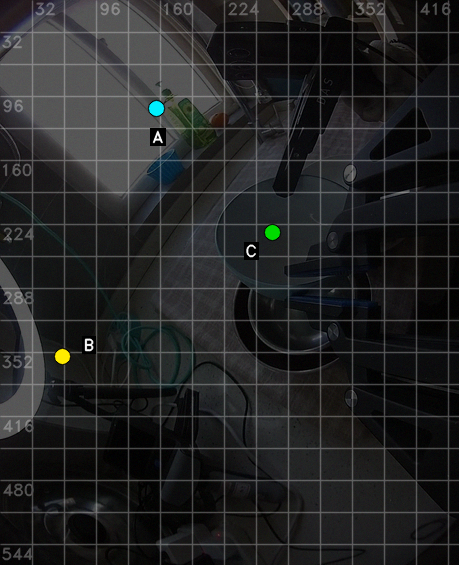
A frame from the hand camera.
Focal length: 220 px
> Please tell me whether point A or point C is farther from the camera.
Point A.
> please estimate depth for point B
Roughly 38.5 cm.
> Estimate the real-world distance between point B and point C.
Roughly 54.1 cm.
